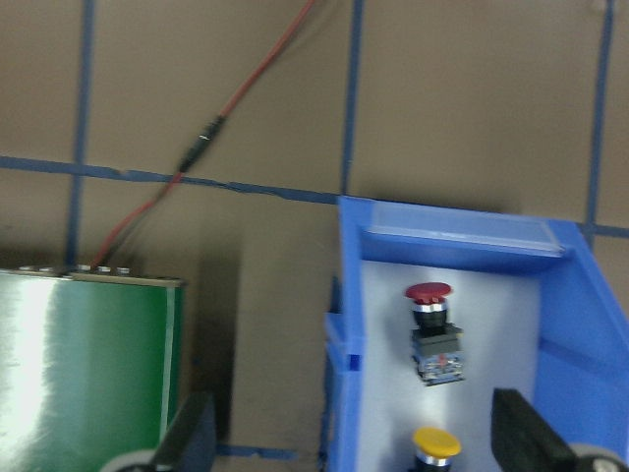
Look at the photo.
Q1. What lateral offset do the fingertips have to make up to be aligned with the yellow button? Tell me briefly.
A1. Best guess: 8.7 cm to the right.

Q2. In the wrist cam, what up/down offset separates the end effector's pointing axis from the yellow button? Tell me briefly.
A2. A correction of 13.7 cm down.

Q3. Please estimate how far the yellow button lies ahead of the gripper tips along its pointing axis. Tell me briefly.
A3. 20.6 cm.

